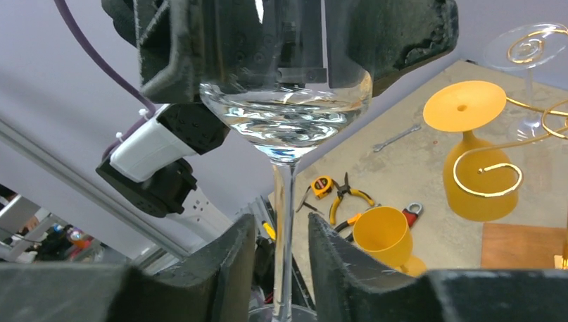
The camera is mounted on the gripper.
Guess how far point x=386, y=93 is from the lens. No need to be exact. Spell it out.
Ninety centimetres

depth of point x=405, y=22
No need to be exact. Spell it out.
Nine centimetres

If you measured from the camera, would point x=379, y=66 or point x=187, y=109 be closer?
Point x=379, y=66

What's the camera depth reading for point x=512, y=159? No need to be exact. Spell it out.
Sixty-one centimetres

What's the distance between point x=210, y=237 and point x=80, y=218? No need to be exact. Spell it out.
Sixty-two centimetres

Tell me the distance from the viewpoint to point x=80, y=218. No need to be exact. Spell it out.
Ninety-four centimetres

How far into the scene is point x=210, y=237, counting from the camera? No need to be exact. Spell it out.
Fifty-six centimetres

